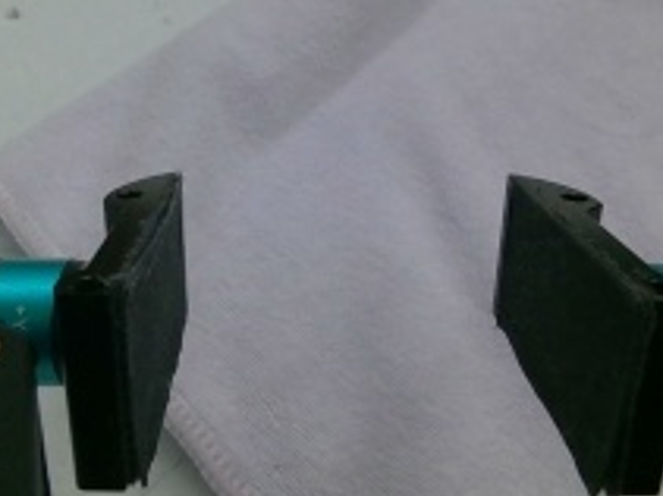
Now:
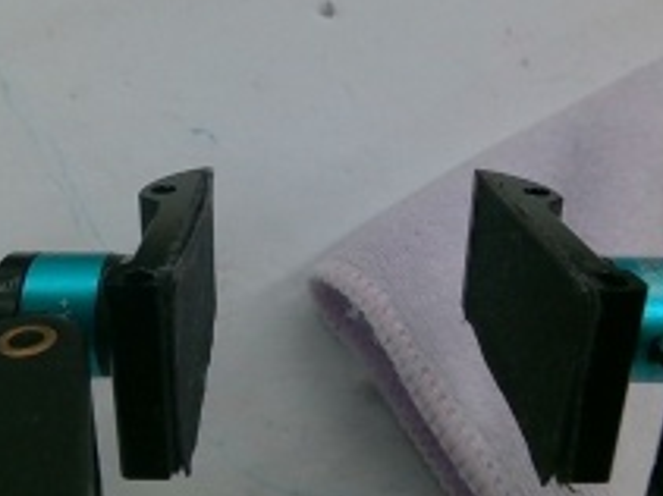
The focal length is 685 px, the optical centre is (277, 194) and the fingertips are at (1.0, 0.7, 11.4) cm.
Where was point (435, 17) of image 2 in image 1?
[100, 3]
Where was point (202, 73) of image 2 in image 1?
out of view
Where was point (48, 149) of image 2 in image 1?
out of view
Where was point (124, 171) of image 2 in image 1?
out of view
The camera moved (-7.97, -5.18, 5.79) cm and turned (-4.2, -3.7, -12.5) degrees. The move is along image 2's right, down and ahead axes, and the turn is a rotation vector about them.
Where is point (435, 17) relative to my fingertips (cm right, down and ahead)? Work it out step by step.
In image 1: (100, 3)
Lens distortion: small
Without the rotation = (100, 3) rotated by (4.2, 3.7, 12.5) degrees = (194, -79)
Shift in x = 194 - 435 = -241 px
Pixels from centre = 194 - 277 = -83 px
Depth = (focal length · move right - pixels from centre · move ahead) / shift = (685 · (-7.97) - (-83) · 5.79) / (-241) = (-5459.45 - (-480.57)) / (-241) = -4978.88 / (-241) = 20.7 cm
Right of the camera = (x - centre x) · depth / focal length = (435 - 277) · 20.7 / 685 = 4.8 cm
Down from the camera = (y - centre y) · depth / focal length = (17 - 194) · 20.7 / 685 = -5.3 cm
From the fingertips = (right, down, depth) - fingertips = (4.8, -5.3, 20.7) - (1.0, 0.7, 11.4) = (3.8, -6.0, 9.3) cm
Is that point where the fingertips would close? no
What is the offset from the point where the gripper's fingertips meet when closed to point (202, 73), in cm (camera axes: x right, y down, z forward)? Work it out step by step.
In image 1: out of view, so can't triangulate
Depth ≈ 18.3 cm
Right of the camera = (x - centre x) · depth / focal length = (202 - 277) · 18.3 / 685 = -2.0 cm
Down from the camera = (y - centre y) · depth / focal length = (73 - 194) · 18.3 / 685 = -3.2 cm
From the fingertips = (right, down, depth) - fingertips = (-2.0, -3.2, 18.3) - (1.0, 0.7, 11.4) = (-3.0, -3.9, 6.9) cm
Is that point where the fingertips would close? no
